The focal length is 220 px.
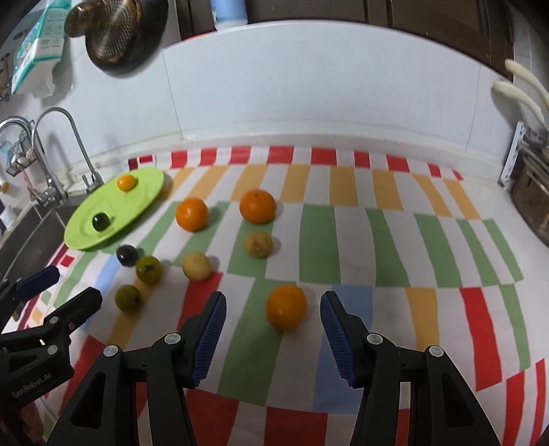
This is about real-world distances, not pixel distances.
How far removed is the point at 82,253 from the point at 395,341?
1.337ft

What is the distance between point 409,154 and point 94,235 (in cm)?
55.1

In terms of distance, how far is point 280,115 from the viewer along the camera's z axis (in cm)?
35.7

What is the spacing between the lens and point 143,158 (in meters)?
0.424

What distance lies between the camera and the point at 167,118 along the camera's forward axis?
1.244ft

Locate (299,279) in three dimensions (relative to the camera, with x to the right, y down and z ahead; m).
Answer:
(0.023, 0.051, 0.194)

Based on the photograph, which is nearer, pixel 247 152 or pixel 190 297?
pixel 190 297

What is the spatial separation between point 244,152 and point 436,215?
1.079 feet

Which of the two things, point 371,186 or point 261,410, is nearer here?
point 261,410

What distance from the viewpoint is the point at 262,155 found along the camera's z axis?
380 mm

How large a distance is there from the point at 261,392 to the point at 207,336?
84 mm

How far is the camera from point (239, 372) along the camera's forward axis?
0.438ft

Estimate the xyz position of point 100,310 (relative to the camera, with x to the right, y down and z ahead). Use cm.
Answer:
(-19.1, 9.2, 17.3)

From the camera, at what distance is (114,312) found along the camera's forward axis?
0.172 meters

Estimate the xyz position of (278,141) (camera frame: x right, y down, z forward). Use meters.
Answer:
(0.007, -0.145, 0.375)

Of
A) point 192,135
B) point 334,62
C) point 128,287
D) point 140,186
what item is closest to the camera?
point 128,287

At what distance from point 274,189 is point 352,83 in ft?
0.737

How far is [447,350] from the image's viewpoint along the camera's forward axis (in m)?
0.119

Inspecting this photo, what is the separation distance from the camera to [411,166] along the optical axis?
12.99 inches

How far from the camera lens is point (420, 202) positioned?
263 millimetres

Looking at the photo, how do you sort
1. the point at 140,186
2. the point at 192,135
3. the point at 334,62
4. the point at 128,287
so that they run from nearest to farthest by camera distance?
the point at 128,287, the point at 334,62, the point at 140,186, the point at 192,135

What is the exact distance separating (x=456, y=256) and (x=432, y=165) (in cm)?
22.0

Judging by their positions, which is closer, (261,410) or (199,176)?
(261,410)
